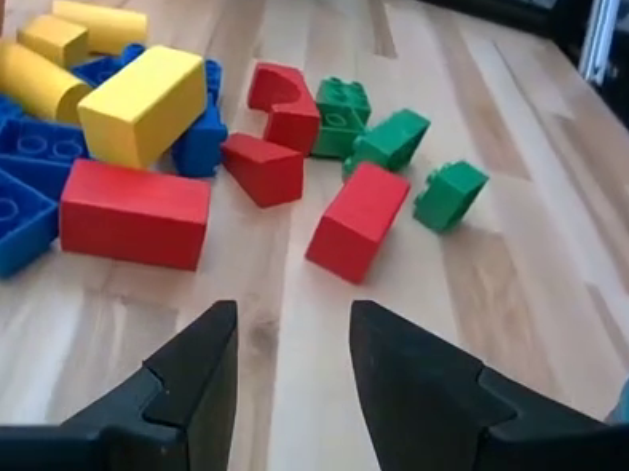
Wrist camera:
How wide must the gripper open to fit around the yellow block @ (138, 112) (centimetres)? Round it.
4 centimetres
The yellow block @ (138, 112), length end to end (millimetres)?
69 millimetres
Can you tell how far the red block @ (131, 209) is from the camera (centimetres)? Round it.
21 centimetres
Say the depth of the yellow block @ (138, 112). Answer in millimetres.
218 millimetres
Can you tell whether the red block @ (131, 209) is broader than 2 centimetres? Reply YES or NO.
YES
